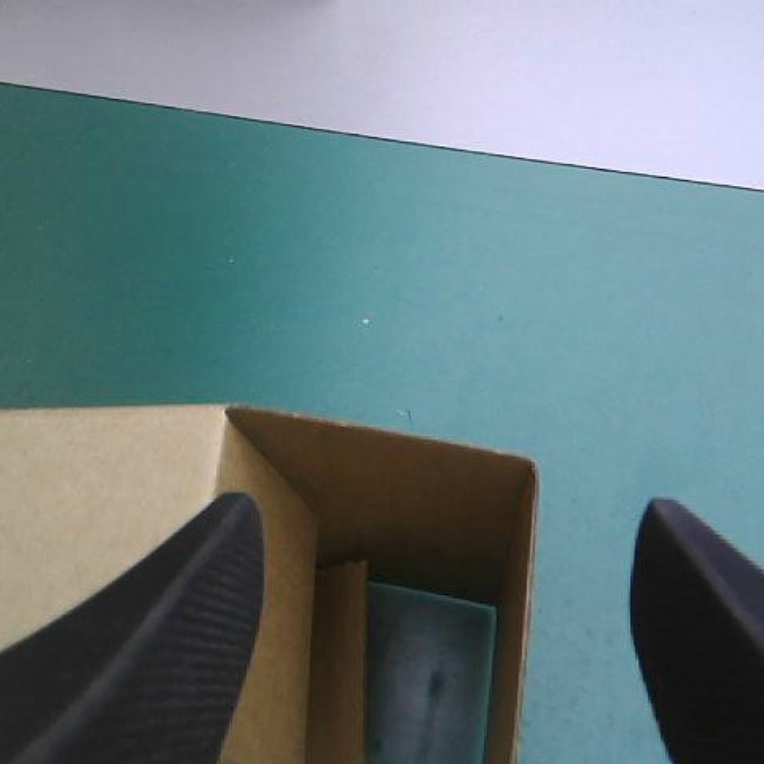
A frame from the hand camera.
Tell me how far into the scene the box located at (438, 516) sits, measured from the camera. In cm, please. Format: JSON
=> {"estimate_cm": 32.2}
